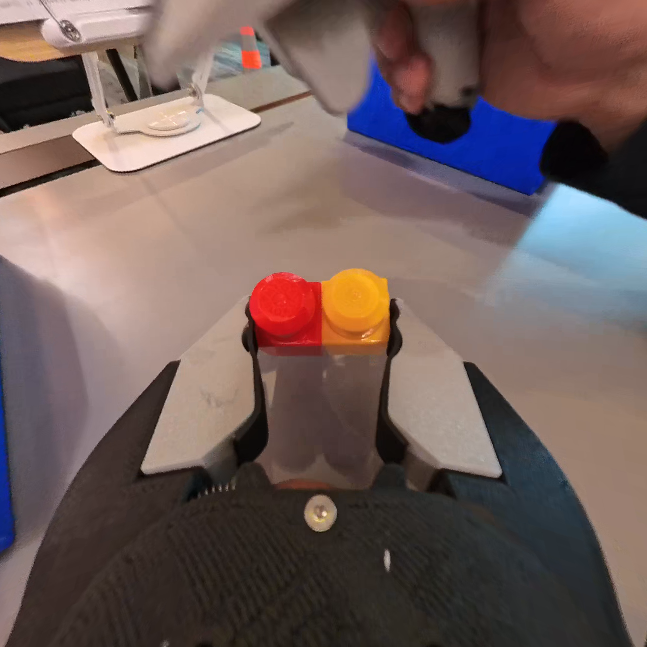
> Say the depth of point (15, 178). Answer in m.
~0.32m
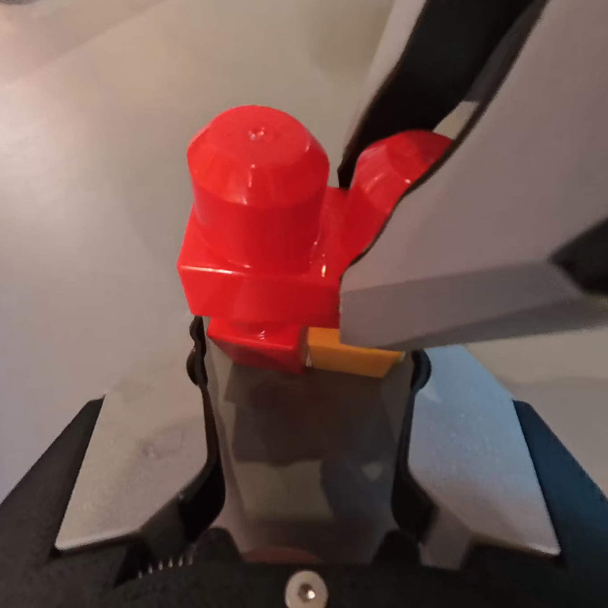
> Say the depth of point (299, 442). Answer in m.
~0.14m
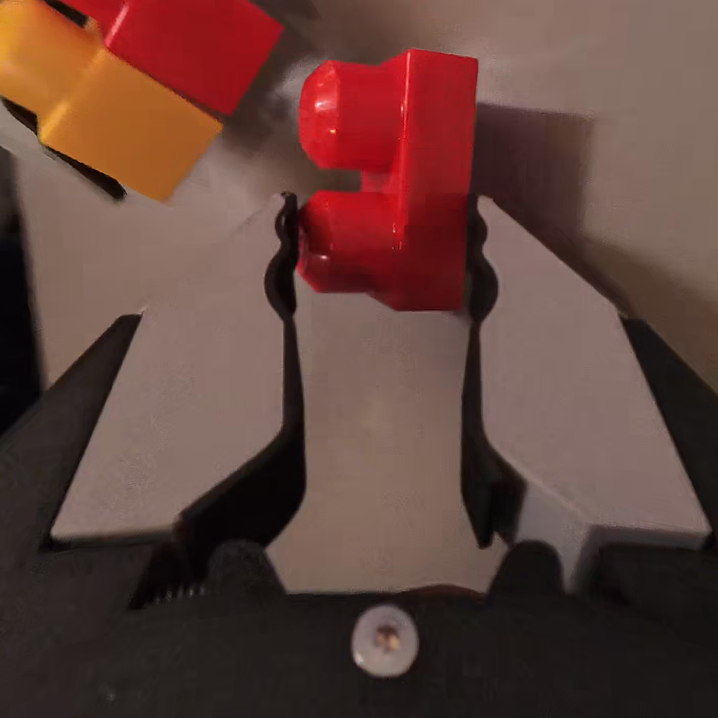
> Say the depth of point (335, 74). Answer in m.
~0.12m
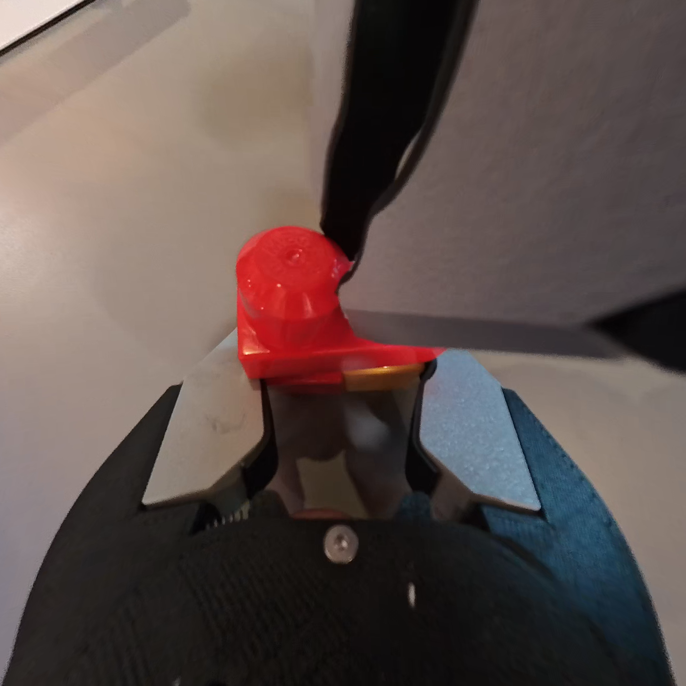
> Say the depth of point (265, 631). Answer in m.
~0.04m
